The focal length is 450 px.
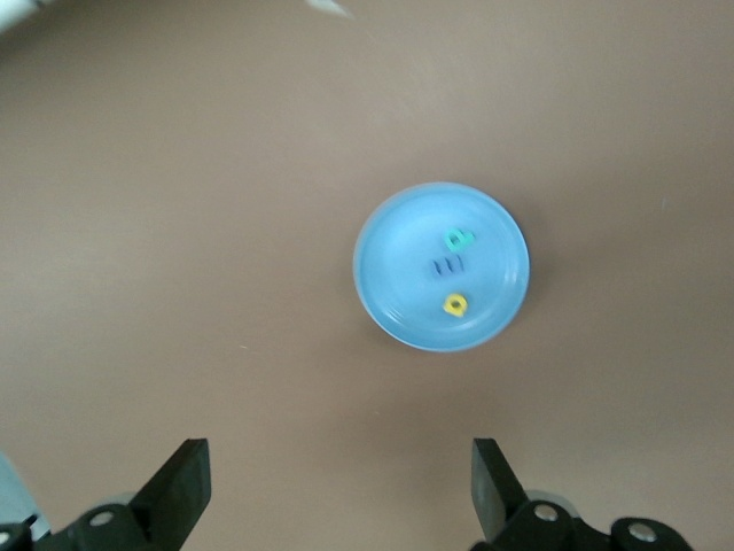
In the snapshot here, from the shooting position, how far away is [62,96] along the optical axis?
21.48 inches

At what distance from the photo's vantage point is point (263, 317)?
0.584 m

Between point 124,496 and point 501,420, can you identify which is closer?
point 501,420

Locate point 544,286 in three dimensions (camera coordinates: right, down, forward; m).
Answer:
(0.203, 0.007, 0.519)

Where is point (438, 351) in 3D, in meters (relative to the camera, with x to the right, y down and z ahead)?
(0.086, 0.090, 0.559)

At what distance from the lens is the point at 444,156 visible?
0.498 metres

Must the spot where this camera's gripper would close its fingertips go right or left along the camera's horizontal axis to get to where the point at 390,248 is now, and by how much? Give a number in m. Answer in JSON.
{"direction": "right", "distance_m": 0.034}

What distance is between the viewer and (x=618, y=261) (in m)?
0.499

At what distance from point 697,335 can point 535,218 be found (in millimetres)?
234

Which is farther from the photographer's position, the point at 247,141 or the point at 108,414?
the point at 108,414

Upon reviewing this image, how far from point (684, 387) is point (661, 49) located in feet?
1.237

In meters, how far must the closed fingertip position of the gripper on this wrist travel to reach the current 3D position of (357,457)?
0.492

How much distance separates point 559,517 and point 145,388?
2.187 ft

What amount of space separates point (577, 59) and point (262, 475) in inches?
26.31

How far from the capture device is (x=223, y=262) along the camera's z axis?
572 mm

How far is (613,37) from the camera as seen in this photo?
1.451 feet

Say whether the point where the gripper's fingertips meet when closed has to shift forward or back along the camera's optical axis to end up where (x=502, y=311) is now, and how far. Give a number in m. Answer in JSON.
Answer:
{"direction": "forward", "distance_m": 0.352}

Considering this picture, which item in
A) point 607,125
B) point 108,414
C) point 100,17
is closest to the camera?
point 607,125

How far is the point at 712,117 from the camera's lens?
44.9cm

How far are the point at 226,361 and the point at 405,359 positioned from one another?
0.247m

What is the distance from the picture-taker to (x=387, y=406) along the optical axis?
59.2cm

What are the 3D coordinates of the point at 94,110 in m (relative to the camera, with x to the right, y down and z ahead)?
(-0.341, -0.210, 0.544)

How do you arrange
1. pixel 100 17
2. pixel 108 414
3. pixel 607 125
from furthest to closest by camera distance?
1. pixel 108 414
2. pixel 100 17
3. pixel 607 125

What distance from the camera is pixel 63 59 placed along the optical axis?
0.532 meters

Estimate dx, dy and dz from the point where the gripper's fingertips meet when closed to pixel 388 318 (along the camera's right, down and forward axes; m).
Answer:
(0.032, -0.016, 0.376)

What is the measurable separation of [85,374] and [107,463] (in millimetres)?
153

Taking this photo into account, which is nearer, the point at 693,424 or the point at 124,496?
the point at 693,424
